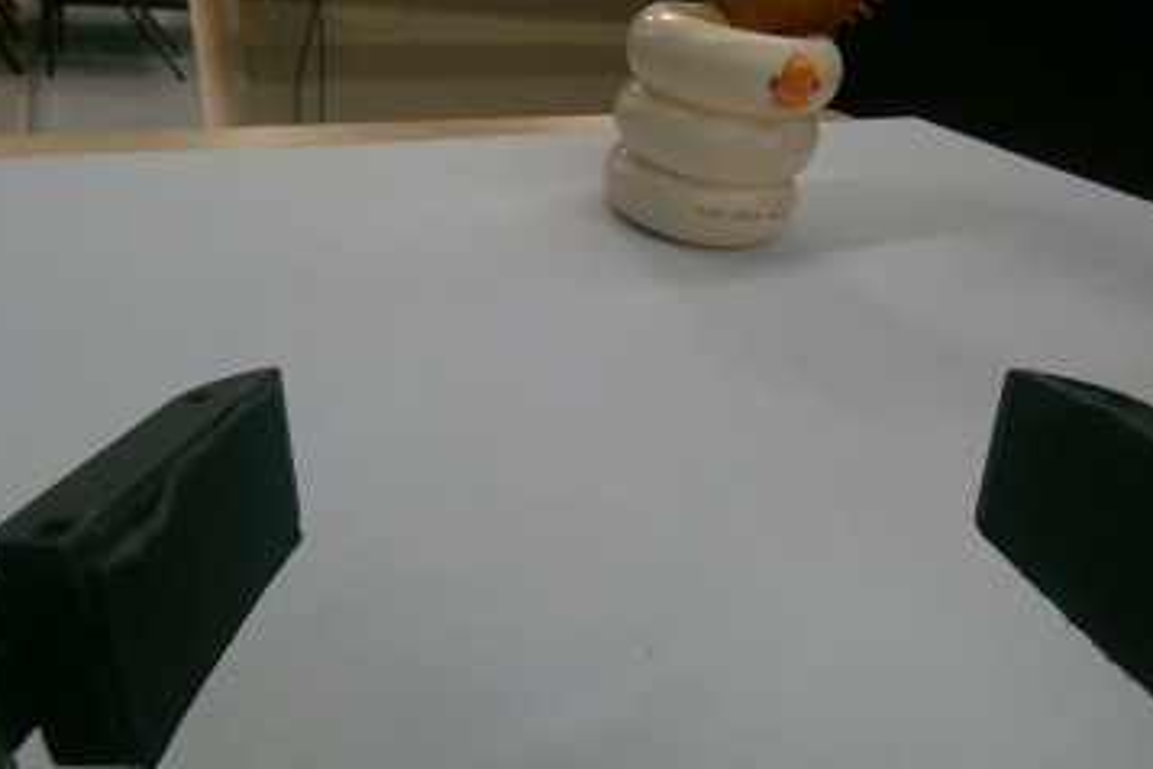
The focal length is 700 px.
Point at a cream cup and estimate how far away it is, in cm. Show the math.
Location: (721, 147)
Edge pixels: (615, 120), (808, 159)
Span in pixels = √((808 − 615)² + (159 − 120)²) = 197 px
Actual span ≈ 9.5 cm
Distance = focal length × actual span / span in pixels = 700 × 9.5 / 197 = 33.8 cm
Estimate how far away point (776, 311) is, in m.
0.31
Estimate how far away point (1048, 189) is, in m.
0.53
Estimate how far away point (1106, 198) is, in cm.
53.1
